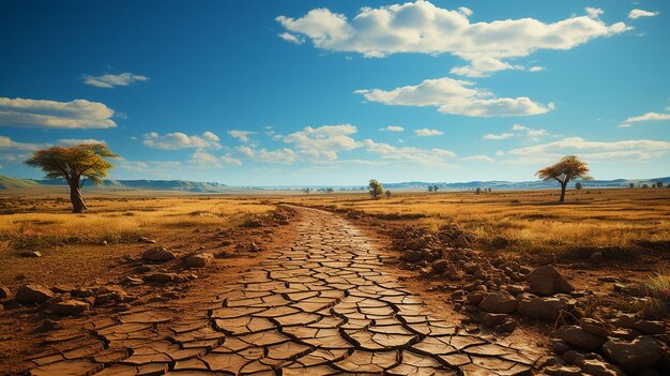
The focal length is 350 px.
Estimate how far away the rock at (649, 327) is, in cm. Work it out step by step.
Endpoints: (633, 325), (666, 328)
Real size ≈ 36.3 cm
Size in the image = √((666 - 633)² + (328 - 325)²) = 33 px
Depth = focal length × real size / size in the image = 350 × 36.3 / 33 = 385.0 cm
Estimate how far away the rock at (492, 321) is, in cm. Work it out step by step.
Endpoints: (480, 319), (506, 320)
Real size ≈ 35.5 cm
Size in the image = √((506 - 480)² + (320 - 319)²) = 26 px
Depth = focal length × real size / size in the image = 350 × 35.5 / 26 = 477.9 cm
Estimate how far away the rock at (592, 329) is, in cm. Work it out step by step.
Endpoints: (579, 322), (609, 332)
Real size ≈ 35.5 cm
Size in the image = √((609 - 579)² + (332 - 322)²) = 32 px
Depth = focal length × real size / size in the image = 350 × 35.5 / 32 = 388.3 cm
